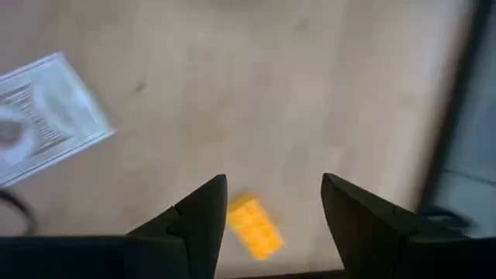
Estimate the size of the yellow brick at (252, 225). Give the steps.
Real size ≈ 6.9 cm
Edges: (233, 198), (273, 253)
Apparent size = √((273 - 233)² + (253 - 198)²) = 68 px
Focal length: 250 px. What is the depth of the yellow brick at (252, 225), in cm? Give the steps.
Depth = focal length × real size / apparent size = 250 × 6.9 / 68 = 25.4 cm
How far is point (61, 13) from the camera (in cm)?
18.0
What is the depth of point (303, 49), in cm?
23.8
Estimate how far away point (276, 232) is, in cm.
27.1
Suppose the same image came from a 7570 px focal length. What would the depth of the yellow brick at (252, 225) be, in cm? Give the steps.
Depth = focal length × real size / apparent size = 7570 × 6.9 / 68 = 768.1 cm
